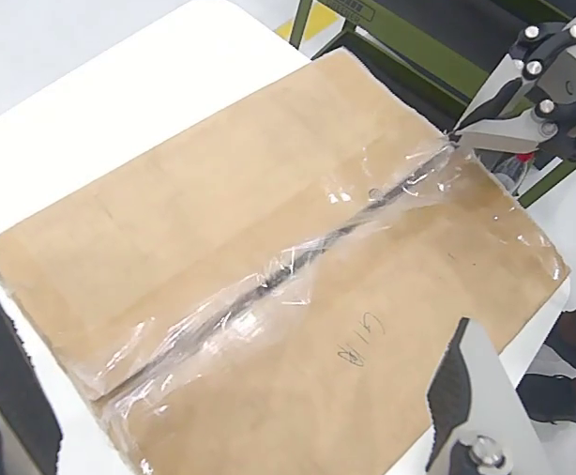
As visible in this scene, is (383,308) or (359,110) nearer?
(383,308)

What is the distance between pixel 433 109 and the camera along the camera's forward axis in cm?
137.3

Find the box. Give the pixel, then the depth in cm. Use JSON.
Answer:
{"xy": [260, 289], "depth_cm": 26.5}

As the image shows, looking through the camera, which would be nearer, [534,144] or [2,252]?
[2,252]

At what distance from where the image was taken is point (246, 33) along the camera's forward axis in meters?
0.61

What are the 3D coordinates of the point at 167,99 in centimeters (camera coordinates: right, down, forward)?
(-13.9, -16.0, 52.7)

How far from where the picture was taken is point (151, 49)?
557mm

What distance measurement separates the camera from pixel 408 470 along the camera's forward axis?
0.39m

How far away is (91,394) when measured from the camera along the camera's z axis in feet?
0.69

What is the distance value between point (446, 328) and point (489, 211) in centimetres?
10.0

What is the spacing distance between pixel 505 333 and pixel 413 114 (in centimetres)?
17.6

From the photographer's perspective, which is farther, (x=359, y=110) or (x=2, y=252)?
(x=359, y=110)

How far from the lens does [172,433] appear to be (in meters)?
0.21

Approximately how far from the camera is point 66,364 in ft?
0.71

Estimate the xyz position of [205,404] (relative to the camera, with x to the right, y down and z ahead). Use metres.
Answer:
(-0.043, 0.087, 0.224)

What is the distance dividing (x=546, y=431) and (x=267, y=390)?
1.15 m

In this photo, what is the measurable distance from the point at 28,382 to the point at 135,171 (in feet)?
0.69

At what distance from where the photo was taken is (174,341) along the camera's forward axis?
237 mm
